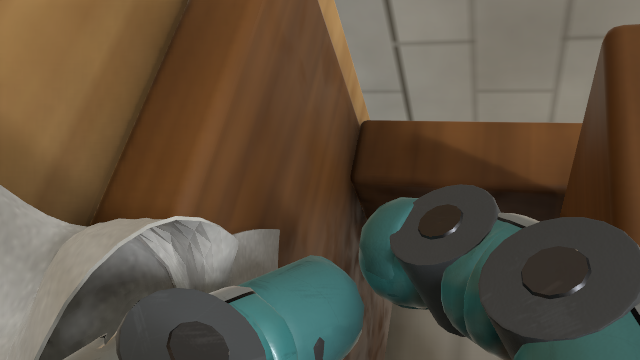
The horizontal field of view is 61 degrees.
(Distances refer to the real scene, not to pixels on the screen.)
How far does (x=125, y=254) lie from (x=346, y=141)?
16.1 centimetres

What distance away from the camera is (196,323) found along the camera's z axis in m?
0.081

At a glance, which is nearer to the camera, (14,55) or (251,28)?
(14,55)

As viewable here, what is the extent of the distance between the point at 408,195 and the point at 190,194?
0.159 m

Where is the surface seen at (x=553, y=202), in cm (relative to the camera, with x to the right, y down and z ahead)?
(11.0, 1.1, 25.8)

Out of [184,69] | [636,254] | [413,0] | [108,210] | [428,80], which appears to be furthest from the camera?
[428,80]

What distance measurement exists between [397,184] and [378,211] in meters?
0.164

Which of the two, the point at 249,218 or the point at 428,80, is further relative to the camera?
the point at 428,80

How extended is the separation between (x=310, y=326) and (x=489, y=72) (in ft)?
1.594

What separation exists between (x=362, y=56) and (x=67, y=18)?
0.435 metres

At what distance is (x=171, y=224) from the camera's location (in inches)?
4.58

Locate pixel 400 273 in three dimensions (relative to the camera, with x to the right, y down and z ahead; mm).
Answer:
(15, 18, 104)

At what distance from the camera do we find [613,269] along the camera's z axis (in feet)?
0.241

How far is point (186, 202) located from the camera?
5.59 inches

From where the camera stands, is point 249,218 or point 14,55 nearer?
point 14,55

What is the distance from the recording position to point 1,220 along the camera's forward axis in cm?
11.8

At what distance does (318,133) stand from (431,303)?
140 millimetres

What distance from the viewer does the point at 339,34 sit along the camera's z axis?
0.356m

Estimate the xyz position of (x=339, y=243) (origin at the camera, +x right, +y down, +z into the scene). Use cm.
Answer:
(1.0, 3.2, 27.2)

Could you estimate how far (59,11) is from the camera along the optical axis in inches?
5.32

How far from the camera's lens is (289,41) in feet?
0.651

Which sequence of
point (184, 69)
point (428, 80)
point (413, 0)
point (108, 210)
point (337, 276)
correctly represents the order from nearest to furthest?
point (337, 276), point (108, 210), point (184, 69), point (413, 0), point (428, 80)

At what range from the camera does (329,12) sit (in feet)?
1.096
